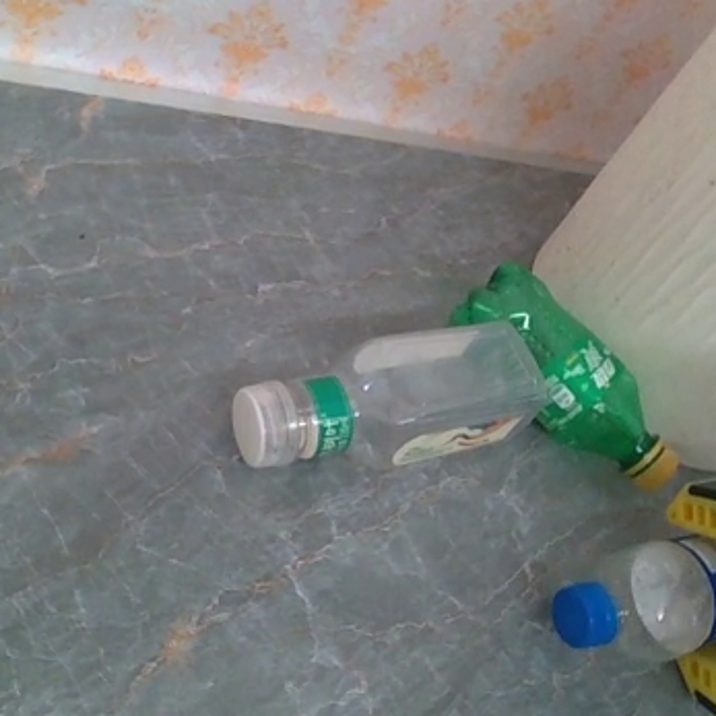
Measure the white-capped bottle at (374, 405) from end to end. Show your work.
Actual size ≈ 16.6 cm
Edges: (237, 439), (536, 366)
Size in the image = sqrt((536 - 237)^2 + (439 - 366)^2) = 308 px
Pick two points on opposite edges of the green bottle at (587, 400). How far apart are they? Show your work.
Actual size ≈ 16.0 cm
Edges: (478, 289), (666, 481)
Size in the image = sqrt((666 - 478)^2 + (481 - 289)^2) = 269 px
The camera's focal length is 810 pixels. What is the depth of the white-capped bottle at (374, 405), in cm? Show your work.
Distance = focal length * actual size / size in the image = 810 * 16.6 / 308 = 43.7 cm
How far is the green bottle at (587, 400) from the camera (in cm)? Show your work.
Distance = focal length * actual size / size in the image = 810 * 16.0 / 269 = 48.2 cm
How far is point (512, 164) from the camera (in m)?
0.696
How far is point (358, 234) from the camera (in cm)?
54.6
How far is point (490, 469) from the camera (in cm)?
47.2
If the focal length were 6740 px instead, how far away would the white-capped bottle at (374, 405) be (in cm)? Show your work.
Distance = focal length * actual size / size in the image = 6740 * 16.6 / 308 = 363.3 cm
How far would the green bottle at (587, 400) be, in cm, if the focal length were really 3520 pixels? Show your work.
Distance = focal length * actual size / size in the image = 3520 * 16.0 / 269 = 209.4 cm
